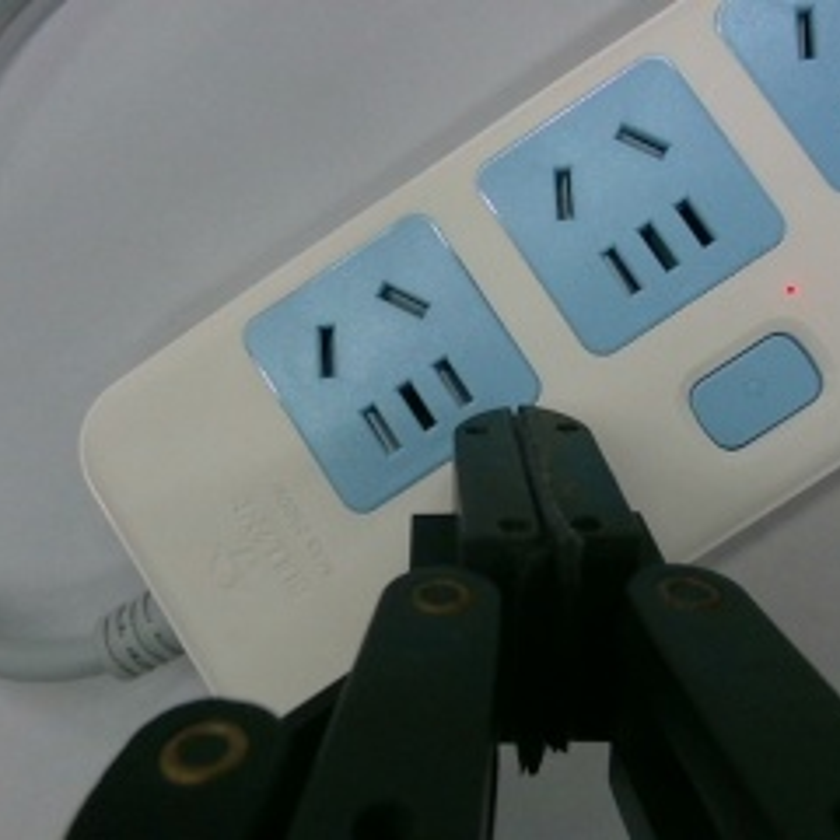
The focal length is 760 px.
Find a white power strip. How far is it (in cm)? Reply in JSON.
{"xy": [824, 190], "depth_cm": 10.9}
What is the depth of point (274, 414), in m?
0.114
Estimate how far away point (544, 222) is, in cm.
11.2
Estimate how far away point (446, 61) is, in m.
0.146
